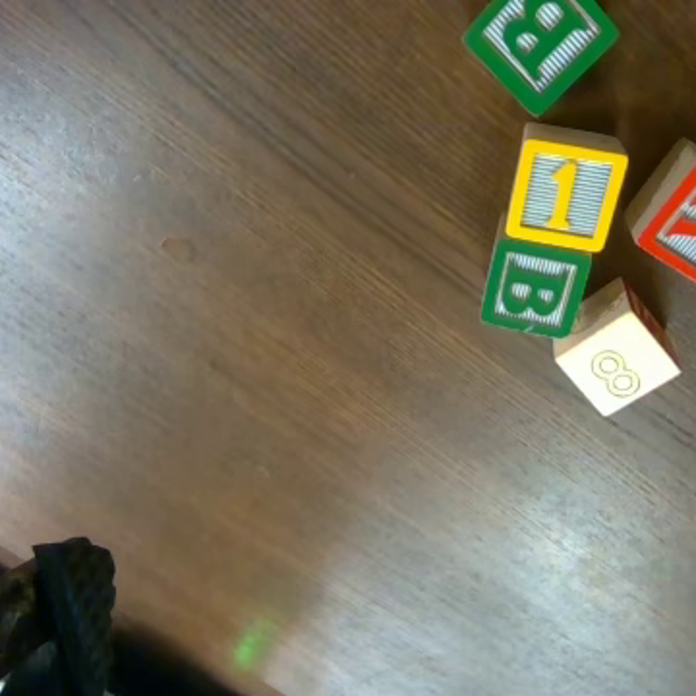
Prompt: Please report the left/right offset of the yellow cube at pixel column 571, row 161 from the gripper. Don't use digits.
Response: Right: four centimetres.

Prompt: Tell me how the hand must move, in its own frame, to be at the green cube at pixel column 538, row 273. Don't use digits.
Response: Right: four centimetres / up: one centimetre / forward: twelve centimetres.

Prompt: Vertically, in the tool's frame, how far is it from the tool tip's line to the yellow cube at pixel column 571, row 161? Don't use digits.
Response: Up: four centimetres.

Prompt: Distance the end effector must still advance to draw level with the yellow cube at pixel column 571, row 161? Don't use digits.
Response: Eleven centimetres.

